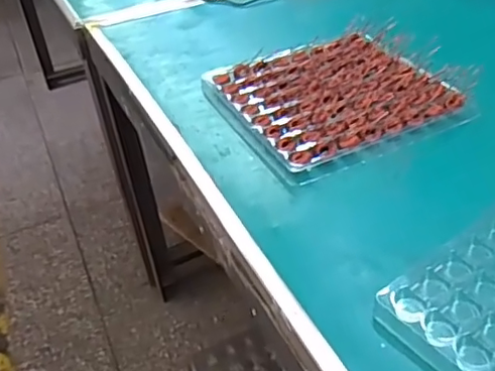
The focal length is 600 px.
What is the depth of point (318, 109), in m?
0.819
